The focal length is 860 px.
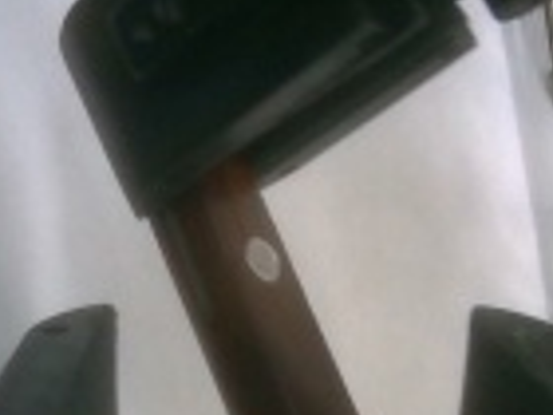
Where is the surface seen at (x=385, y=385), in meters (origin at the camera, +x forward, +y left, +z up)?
(0.201, -0.025, -0.042)

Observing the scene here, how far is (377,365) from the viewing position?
0.201 metres

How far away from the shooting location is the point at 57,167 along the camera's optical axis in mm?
155

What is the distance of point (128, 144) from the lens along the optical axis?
0.311ft

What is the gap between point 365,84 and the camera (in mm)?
101

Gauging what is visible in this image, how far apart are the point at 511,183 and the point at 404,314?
7.3 cm

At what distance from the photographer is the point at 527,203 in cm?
26.9

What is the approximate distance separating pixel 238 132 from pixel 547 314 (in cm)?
19.5

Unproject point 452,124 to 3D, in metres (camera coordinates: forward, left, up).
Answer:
(0.252, -0.049, 0.023)

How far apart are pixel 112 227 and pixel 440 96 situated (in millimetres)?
125

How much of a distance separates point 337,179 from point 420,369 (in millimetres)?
51

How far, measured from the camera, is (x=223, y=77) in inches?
3.46

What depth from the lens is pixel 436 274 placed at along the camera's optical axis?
227mm

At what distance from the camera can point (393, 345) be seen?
0.680ft

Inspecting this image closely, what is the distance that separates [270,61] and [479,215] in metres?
0.175

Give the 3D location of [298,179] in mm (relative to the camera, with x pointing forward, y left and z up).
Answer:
(200, -5, 6)

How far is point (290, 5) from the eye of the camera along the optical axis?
0.273 feet

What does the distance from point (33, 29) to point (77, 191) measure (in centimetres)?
3.1
